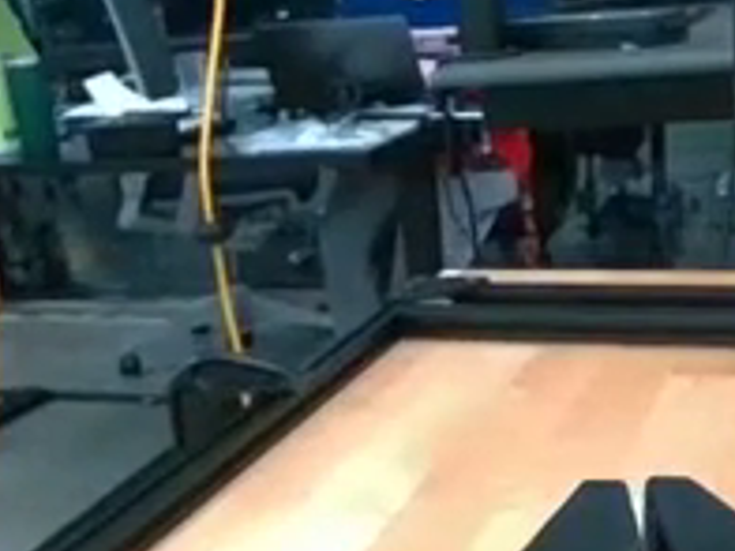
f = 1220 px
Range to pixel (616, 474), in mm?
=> The depth is 597mm.
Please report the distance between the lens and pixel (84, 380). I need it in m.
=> 3.610m from the camera.
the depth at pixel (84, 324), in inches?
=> It's 156.1in away.
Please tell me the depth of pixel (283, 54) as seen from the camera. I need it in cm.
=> I'd say 266.1cm.
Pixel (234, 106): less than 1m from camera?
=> no
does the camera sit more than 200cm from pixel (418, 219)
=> yes
